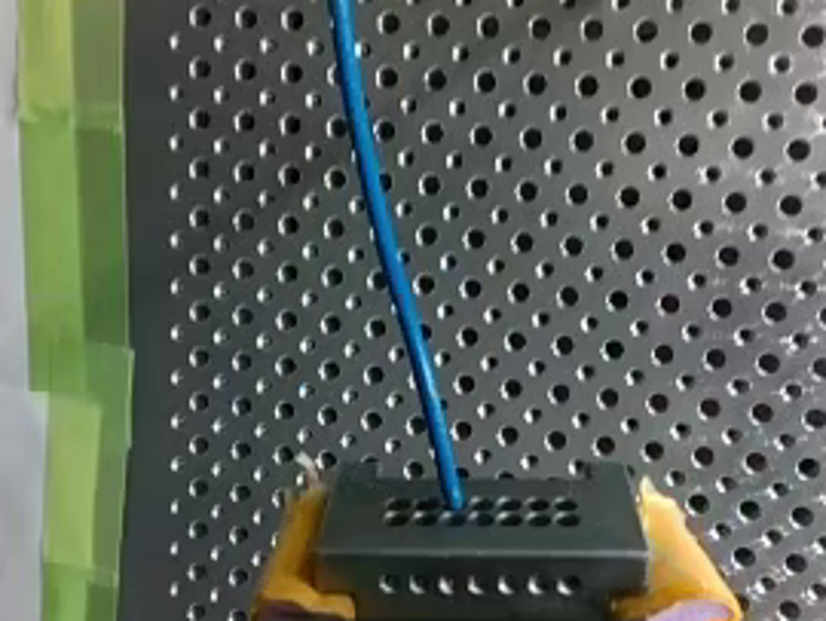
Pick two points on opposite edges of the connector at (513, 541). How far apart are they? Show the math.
Physical span ~ 4.1 cm
Edges: (316, 541), (647, 541)
Span in pixels = 647 - 316 = 331 px
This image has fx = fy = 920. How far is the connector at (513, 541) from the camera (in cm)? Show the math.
Distance = focal length * physical span / span in pixels = 920 * 4.1 / 331 = 11.4 cm
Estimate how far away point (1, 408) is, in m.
0.434
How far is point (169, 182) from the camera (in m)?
0.396
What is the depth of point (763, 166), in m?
0.350
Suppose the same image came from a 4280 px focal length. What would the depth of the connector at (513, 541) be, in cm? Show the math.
Distance = focal length * physical span / span in pixels = 4280 * 4.1 / 331 = 53.0 cm
